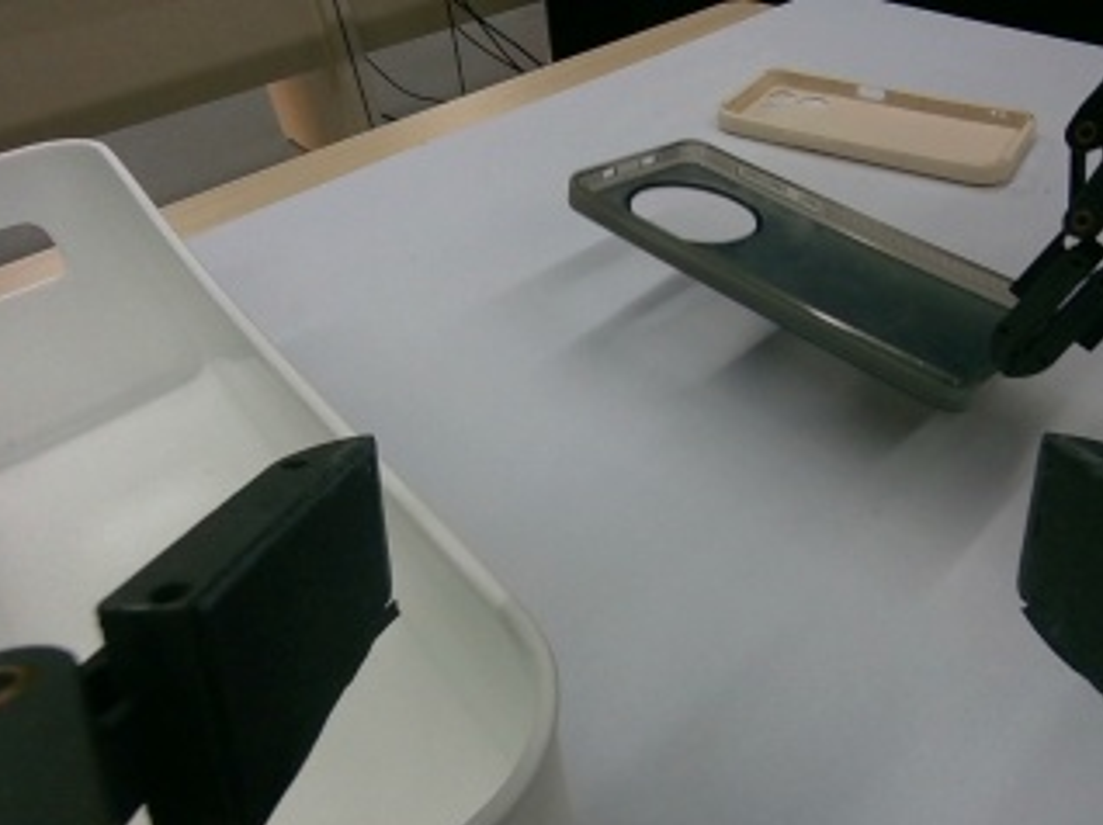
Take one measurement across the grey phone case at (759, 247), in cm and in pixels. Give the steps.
Actual span ≈ 15.3 cm
Endpoints: (586, 170), (992, 351)
Apparent span = √((992 - 586)² + (351 - 170)²) = 445 px
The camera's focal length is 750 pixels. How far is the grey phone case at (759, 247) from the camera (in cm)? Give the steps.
Distance = focal length · actual span / apparent span = 750 · 15.3 / 445 = 25.8 cm
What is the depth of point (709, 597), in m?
0.214
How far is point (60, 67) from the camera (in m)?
1.297
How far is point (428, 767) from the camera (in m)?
0.184
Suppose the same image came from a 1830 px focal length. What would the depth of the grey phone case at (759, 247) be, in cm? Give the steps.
Distance = focal length · actual span / apparent span = 1830 · 15.3 / 445 = 62.9 cm
